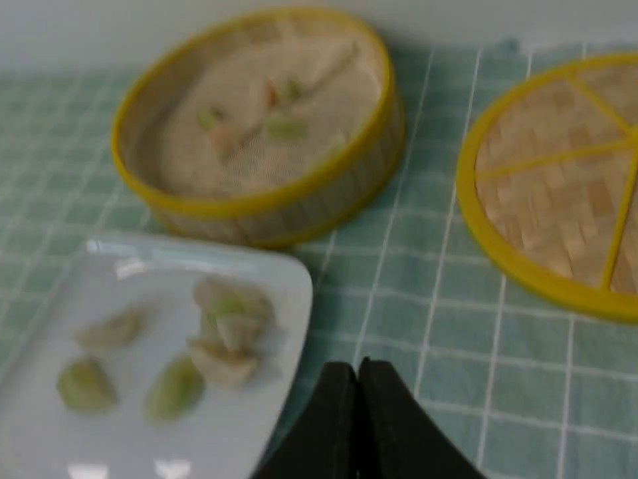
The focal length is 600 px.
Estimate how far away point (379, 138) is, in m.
0.484
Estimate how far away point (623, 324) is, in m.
0.401
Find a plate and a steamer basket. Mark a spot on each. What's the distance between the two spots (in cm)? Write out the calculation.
Plate: pixel (26, 441), depth ≈ 45.4 cm
Steamer basket: pixel (272, 218), depth ≈ 47.5 cm
Offset in the image plane ≈ 24.7 cm
Depth offset = 47.5 - 45.4 = 2.1 cm
Distance = sqrt(offset in the image plane^2 + depth offset^2) = sqrt(24.7^2 + 2.1^2) = 24.8 cm
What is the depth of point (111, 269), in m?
0.527
